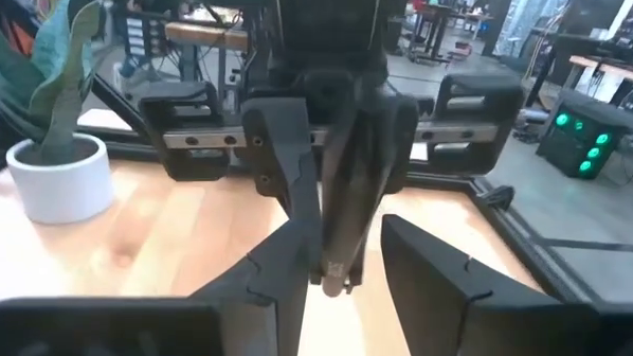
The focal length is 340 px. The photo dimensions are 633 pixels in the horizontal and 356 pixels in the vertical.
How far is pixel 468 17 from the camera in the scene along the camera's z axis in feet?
15.69

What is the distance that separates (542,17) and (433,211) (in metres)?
4.64

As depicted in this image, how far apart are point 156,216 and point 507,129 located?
40.1cm

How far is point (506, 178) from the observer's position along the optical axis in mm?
2590

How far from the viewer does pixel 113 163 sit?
1.704ft

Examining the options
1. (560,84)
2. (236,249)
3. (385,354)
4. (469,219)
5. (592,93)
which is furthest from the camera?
(560,84)

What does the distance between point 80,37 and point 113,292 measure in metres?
0.25

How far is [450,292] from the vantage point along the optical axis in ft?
0.21

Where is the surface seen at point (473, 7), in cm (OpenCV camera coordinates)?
(215.1, -232.5, 470.9)

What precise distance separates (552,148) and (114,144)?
3.39 meters

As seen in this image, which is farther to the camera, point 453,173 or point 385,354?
point 385,354

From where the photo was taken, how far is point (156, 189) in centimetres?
48.0

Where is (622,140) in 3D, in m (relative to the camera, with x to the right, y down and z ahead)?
(2.431, -0.297, 2.746)

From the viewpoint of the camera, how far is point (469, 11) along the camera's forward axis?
474.5cm

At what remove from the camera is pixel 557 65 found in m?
3.38

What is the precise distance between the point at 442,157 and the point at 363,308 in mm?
220

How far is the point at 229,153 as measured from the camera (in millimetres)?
195

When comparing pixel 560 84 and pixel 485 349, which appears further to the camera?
pixel 560 84

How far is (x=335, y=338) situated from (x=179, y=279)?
0.17m

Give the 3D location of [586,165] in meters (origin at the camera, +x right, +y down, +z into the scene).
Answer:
(2.127, -0.095, 2.718)

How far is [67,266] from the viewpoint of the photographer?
34.5 centimetres

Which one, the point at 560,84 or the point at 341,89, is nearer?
the point at 341,89

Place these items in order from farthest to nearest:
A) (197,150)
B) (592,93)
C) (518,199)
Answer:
1. (592,93)
2. (518,199)
3. (197,150)
